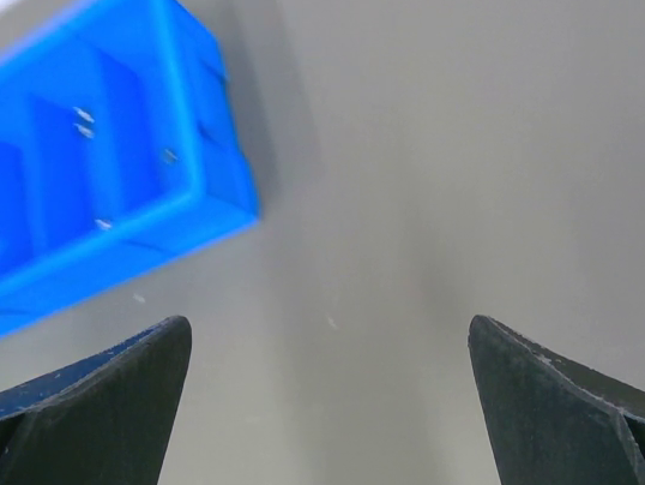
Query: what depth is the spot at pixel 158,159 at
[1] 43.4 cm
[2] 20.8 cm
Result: 1
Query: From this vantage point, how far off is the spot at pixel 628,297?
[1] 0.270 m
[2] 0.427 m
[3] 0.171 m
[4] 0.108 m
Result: 1
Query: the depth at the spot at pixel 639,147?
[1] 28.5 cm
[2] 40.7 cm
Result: 1
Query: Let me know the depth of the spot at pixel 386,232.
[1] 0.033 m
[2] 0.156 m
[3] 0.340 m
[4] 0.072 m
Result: 3
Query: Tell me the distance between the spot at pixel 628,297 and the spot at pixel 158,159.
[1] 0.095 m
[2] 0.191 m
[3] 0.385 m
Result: 3
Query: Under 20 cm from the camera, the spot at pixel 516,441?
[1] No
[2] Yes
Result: 2
